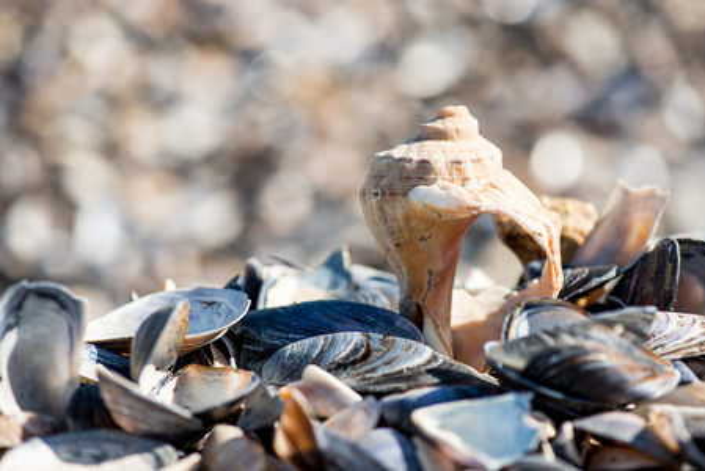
I'm wondering how far the broken shell fragment seen at (445, 211) is from the mussel shell seen at (369, 363). Report lengths in centimetres. No need to be exact. Digits only. 4
How far away does the broken shell fragment seen at (445, 211) sit from the point where this was shot, in centimetres? No need to be exact. Digits only. 30
Give me the depth of the spot at (394, 357). Report lengths in centimetres. No need to be exact. Digits only. 28
how far is it the spot at (394, 357) to the spot at (551, 225)
Report lengths in centimetres. No need to be exact. Digits only. 6
Which is closer to where the photo was taken from, the spot at (569, 211) or the mussel shell seen at (369, 363)? mussel shell seen at (369, 363)
What's the distance to the spot at (551, 225) from the camera position, in centimetres? No need to be exact. Digits only. 30
